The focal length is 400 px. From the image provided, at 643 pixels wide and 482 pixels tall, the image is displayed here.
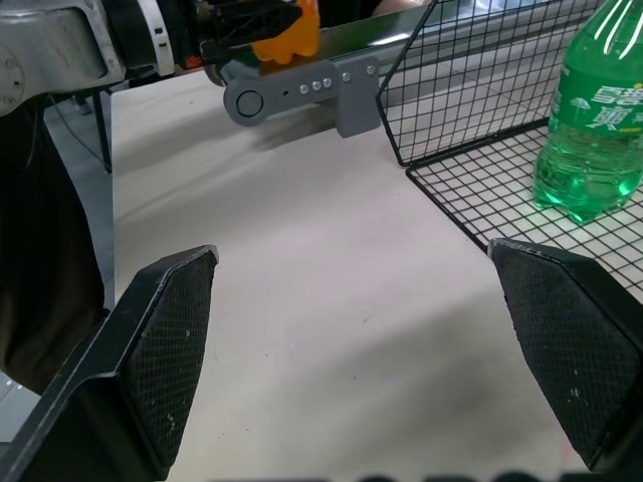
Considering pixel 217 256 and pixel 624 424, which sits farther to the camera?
pixel 217 256

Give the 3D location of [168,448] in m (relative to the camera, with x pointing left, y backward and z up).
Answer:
(0.026, -0.069, -0.037)

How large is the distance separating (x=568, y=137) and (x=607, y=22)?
0.059 m

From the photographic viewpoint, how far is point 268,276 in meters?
0.251

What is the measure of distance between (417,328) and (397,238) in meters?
0.072

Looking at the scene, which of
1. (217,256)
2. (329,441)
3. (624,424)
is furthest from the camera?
(329,441)

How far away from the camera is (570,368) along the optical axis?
0.072 metres

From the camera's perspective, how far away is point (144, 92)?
1.738ft

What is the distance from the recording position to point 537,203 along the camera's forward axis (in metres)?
0.278

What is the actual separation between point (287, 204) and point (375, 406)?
0.548 feet

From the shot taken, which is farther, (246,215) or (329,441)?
(246,215)

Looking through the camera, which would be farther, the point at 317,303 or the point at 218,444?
the point at 317,303

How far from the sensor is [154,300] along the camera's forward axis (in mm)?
67

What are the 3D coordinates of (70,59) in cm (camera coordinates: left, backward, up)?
(14.8, -23.5, 10.9)

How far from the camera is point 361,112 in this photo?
35.3 cm

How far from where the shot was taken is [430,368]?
0.195 meters

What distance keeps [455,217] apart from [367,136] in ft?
0.425

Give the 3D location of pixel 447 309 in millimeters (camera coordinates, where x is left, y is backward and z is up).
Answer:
(-73, -220, -39)

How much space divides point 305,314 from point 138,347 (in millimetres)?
171

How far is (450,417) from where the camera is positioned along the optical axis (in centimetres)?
17.6

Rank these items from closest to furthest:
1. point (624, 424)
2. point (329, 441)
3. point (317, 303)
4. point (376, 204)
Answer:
point (624, 424)
point (329, 441)
point (317, 303)
point (376, 204)

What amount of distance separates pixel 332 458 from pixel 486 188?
0.723 feet

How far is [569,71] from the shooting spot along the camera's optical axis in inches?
8.60
